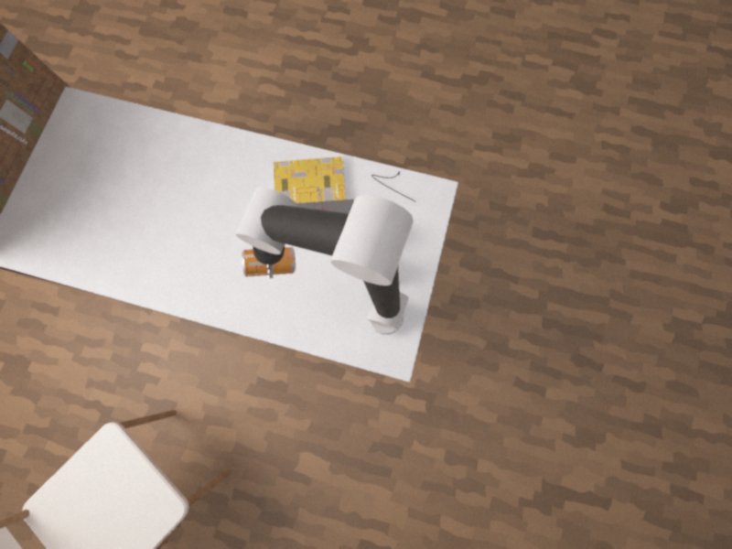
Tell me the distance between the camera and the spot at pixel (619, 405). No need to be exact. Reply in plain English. Along the camera's viewing axis, the spot at pixel (619, 405) is 1.8 m out.
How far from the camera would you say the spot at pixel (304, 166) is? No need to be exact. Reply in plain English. The camera sees the spot at pixel (304, 166) at a depth of 1.3 m.
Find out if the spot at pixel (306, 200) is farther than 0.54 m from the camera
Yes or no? yes
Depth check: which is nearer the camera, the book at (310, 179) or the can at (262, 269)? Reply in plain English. Depth-wise, of the book at (310, 179) and the can at (262, 269), the nearer is the can.
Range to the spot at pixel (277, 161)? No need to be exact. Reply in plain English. The z-distance from the camera to the spot at pixel (277, 161) is 1.3 m.
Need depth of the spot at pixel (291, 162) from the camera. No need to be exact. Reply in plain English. The spot at pixel (291, 162) is at a depth of 1.3 m.
